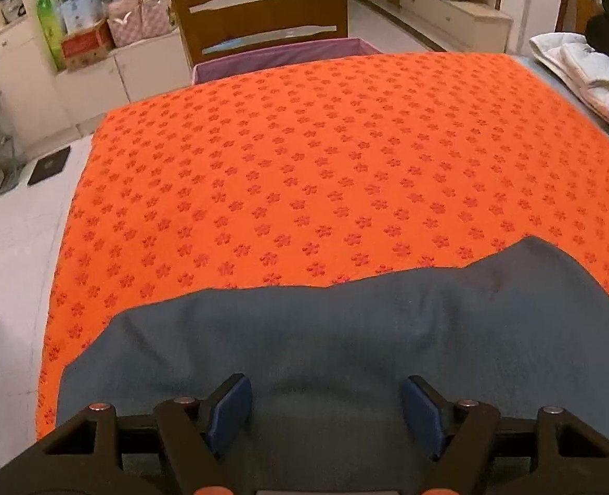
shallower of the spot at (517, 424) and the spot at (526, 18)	spot at (517, 424)
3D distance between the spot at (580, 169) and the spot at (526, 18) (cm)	262.2
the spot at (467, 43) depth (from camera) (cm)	231.6
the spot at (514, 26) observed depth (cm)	214.3
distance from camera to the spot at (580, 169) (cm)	32.8
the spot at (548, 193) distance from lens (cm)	30.7
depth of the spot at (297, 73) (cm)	46.0
